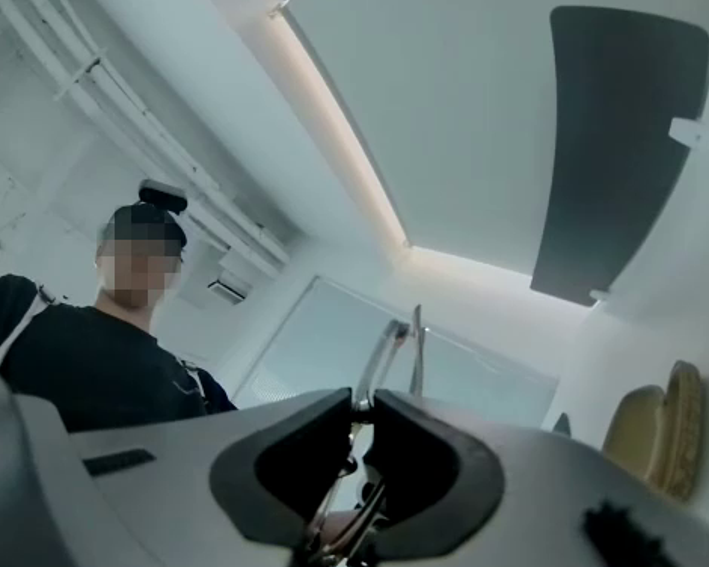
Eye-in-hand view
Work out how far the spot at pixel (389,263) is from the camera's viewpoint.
About 1.38 m
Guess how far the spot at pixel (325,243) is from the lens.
About 1.87 m
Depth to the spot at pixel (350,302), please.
About 1.47 m
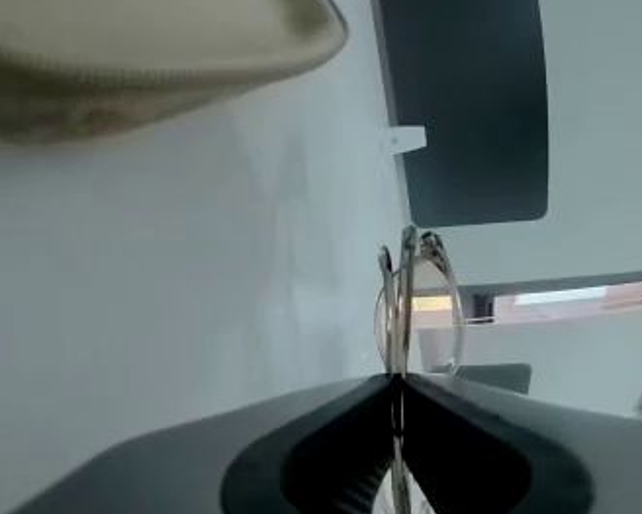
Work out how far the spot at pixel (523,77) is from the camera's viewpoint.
About 0.32 m
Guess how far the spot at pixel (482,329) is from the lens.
About 0.81 m
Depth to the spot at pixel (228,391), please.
About 0.12 m
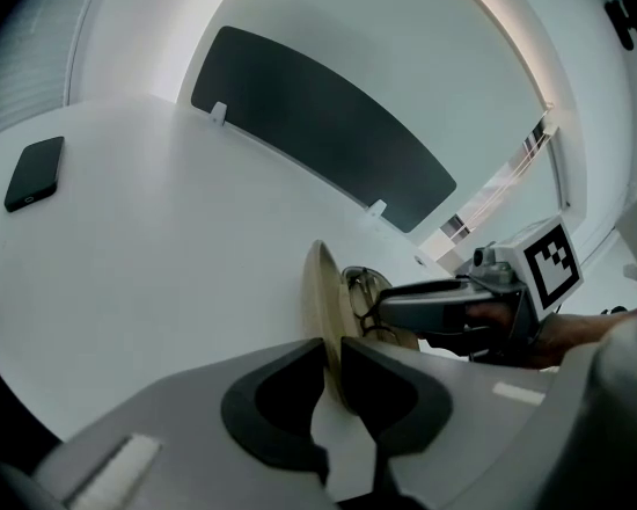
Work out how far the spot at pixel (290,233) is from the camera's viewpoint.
About 0.26 m
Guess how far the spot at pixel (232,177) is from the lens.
About 0.27 m
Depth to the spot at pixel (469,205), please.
About 0.76 m
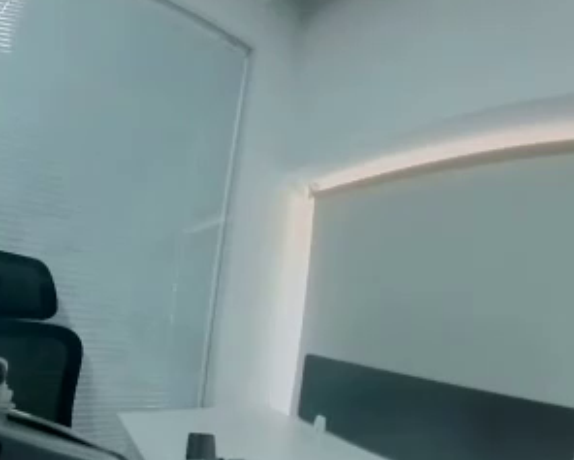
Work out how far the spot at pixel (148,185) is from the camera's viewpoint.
About 0.96 m
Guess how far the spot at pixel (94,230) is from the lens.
About 0.79 m
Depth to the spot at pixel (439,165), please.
About 1.05 m
